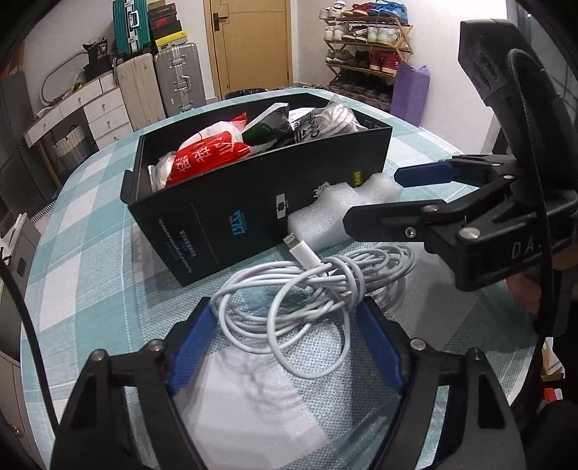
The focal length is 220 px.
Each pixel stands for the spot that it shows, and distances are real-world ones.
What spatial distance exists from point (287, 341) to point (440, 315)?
10.3 cm

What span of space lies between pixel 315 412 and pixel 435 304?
0.103 meters

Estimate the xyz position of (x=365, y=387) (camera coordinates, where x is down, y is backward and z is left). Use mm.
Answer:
(79, -94, -42)

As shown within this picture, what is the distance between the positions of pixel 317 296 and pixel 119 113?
1.928m

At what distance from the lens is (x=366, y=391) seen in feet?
0.305

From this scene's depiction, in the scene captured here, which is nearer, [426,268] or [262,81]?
[426,268]

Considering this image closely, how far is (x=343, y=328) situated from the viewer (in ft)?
0.389

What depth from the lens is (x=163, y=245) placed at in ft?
0.349

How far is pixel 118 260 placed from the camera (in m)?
0.152

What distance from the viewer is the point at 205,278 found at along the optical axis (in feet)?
0.467

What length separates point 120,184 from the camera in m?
0.233

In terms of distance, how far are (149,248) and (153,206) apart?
0.299 feet

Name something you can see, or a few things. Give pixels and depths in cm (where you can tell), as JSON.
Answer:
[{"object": "coiled white cable", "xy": [310, 286]}, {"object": "black box", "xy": [260, 202], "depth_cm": 12.4}]

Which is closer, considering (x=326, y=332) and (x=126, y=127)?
(x=326, y=332)

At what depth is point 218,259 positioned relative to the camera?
0.451ft

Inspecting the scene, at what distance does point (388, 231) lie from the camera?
0.298ft

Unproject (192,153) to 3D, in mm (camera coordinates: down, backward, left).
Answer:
(-52, -118, 58)

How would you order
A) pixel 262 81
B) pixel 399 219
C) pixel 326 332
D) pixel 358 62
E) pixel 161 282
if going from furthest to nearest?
pixel 262 81 > pixel 358 62 > pixel 161 282 > pixel 326 332 > pixel 399 219
